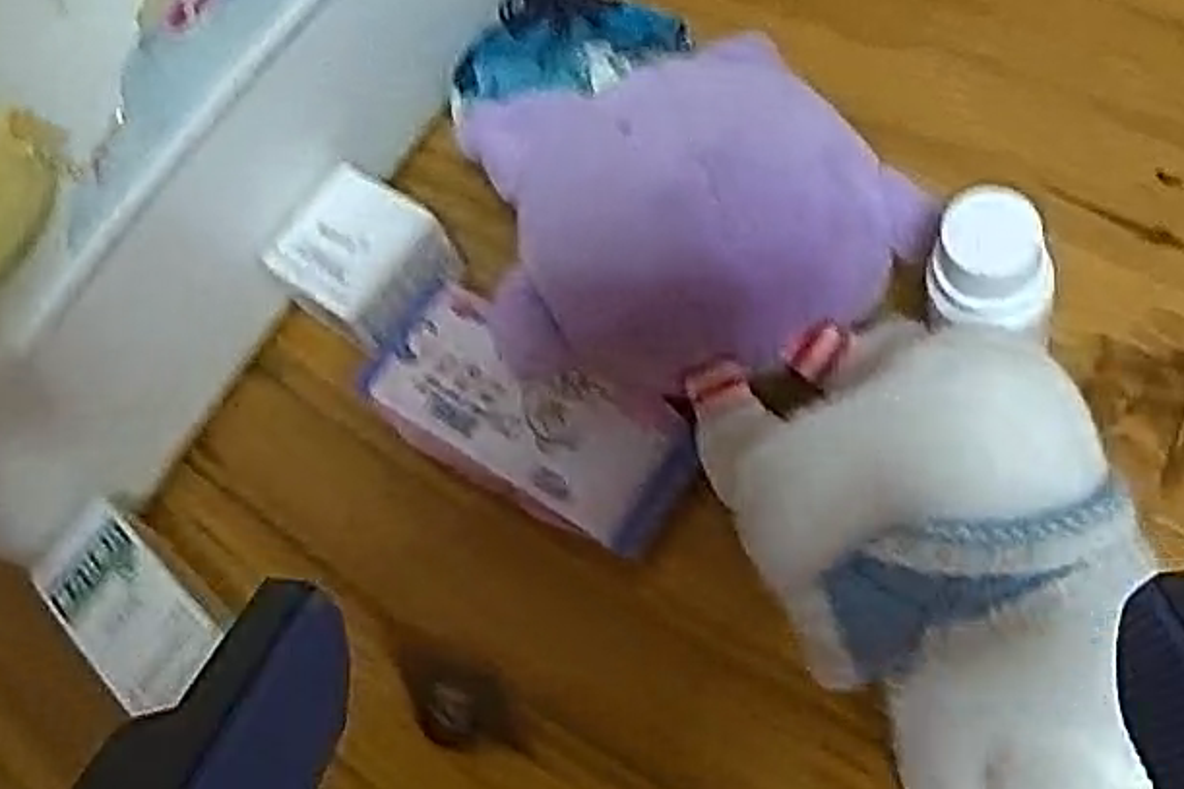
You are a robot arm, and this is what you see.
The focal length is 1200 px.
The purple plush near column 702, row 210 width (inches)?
3.7 inches.
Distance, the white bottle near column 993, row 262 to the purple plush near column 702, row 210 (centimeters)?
6.7 centimeters.
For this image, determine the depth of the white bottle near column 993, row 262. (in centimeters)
26.7 centimeters.
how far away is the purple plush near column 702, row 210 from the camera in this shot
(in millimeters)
275 millimeters.
